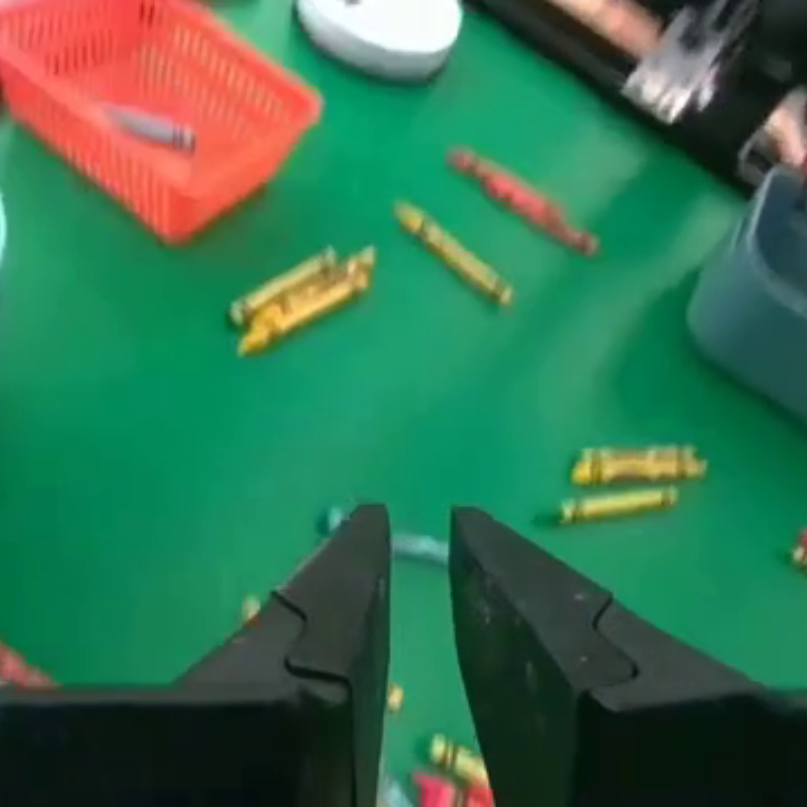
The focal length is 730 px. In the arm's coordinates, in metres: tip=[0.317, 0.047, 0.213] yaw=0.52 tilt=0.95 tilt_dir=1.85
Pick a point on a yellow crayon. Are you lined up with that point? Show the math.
Yellow crayon: at (422, 227)
Where the gripper would land if it went straight down: (210, 740)
Offset right in the image ≈ 0.098 m
Offset up in the image ≈ 0.301 m
Image right, in the arm's axes = (cos(yaw), sin(yaw)) = (cos(0.52), sin(0.52)) = (0.868, 0.497)
Image up, in the arm's axes = (-sin(yaw), cos(yaw)) = (-0.497, 0.868)
Move = offset right × image right + offset up × image up = 0.098 × (0.868, 0.497) + 0.301 × (-0.497, 0.868) = (-0.065, 0.310) m
New position = tip + move = (0.317, 0.047) + (-0.065, 0.310) = (0.252, 0.357) m
Distance to move = √((-0.065)² + 0.310²) = 0.317 m
Lined up (within 0.02 m)? 0.317 ≥ 0.02, so no
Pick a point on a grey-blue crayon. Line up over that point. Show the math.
Grey-blue crayon: at (153, 126)
Where the gripper would land if it went straight down: (210, 740)
Offset right in the image ≈ -0.072 m
Offset up in the image ≈ 0.326 m
Image right, in the arm's axes = (cos(yaw), sin(yaw)) = (cos(0.52), sin(0.52)) = (0.868, 0.497)
Image up, in the arm's axes = (-sin(yaw), cos(yaw)) = (-0.497, 0.868)
Move = offset right × image right + offset up × image up = -0.072 × (0.868, 0.497) + 0.326 × (-0.497, 0.868) = (-0.225, 0.247) m
New position = tip + move = (0.317, 0.047) + (-0.225, 0.247) = (0.092, 0.294) m
Distance to move = √((-0.225)² + 0.247²) = 0.334 m
Lined up before moving (within 0.02 m)? 0.334 ≥ 0.02, so no
